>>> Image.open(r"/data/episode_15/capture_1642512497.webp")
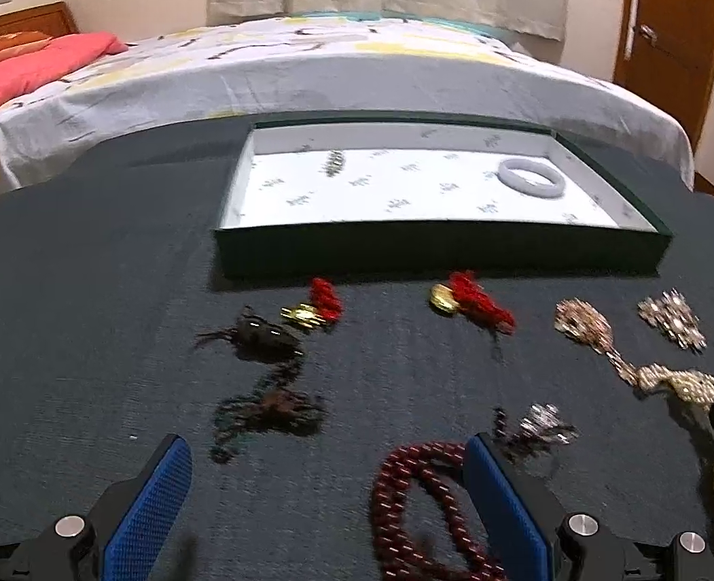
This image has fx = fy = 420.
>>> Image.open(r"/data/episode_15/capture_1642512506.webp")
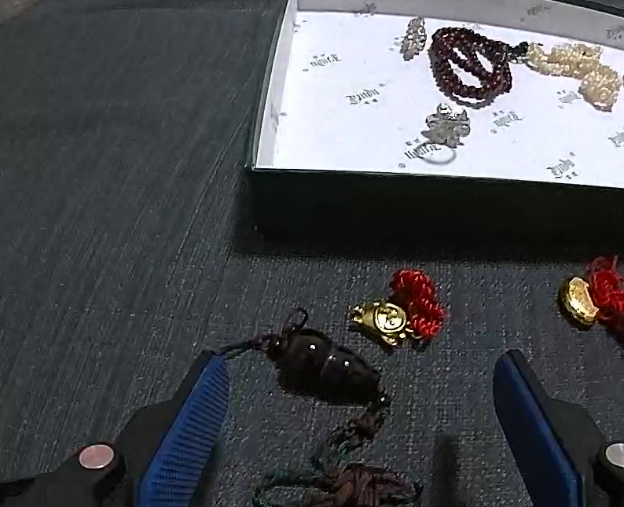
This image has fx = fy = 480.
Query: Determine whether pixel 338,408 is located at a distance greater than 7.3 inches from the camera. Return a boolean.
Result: false
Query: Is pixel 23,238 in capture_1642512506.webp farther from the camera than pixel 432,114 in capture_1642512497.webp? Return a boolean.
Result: false
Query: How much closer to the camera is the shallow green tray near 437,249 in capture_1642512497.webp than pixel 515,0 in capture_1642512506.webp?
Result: 1.8 inches
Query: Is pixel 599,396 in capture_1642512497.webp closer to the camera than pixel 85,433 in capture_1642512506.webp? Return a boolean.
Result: false
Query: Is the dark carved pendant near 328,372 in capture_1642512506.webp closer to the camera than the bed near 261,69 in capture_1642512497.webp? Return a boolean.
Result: true
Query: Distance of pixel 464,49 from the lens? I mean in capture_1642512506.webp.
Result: 10.8 inches
